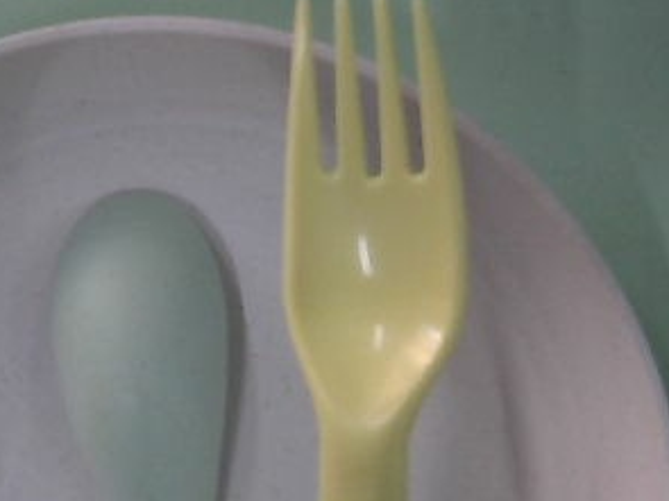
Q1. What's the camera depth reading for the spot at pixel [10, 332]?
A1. 0.213 metres

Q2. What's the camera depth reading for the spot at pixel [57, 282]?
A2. 0.207 metres

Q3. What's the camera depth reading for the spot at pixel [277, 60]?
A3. 0.193 metres

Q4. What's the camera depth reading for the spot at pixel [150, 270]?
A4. 0.204 metres

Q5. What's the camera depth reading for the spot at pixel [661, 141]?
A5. 0.216 metres

